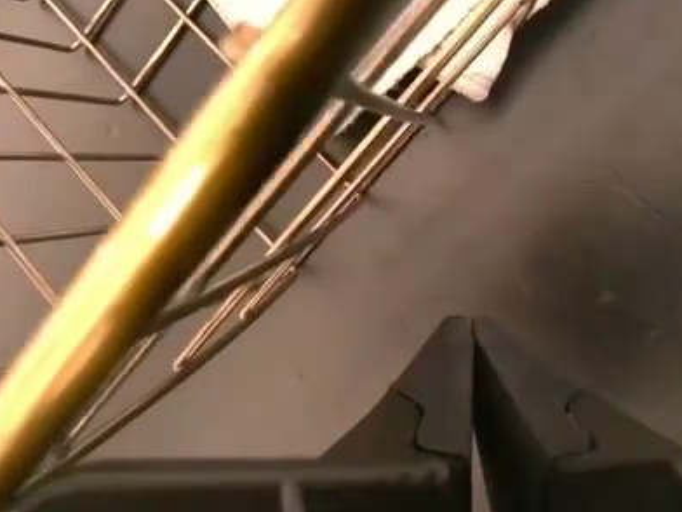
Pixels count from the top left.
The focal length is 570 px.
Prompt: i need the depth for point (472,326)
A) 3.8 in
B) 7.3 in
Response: A) 3.8 in

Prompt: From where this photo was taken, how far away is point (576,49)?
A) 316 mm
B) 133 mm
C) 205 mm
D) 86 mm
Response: B) 133 mm

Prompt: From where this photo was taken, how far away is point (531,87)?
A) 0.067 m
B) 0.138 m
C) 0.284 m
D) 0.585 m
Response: B) 0.138 m

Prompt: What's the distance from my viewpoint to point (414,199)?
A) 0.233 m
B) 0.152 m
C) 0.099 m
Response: B) 0.152 m

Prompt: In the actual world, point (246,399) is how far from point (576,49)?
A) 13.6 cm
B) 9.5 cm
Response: A) 13.6 cm

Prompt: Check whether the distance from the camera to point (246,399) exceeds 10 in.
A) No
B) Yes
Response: A) No

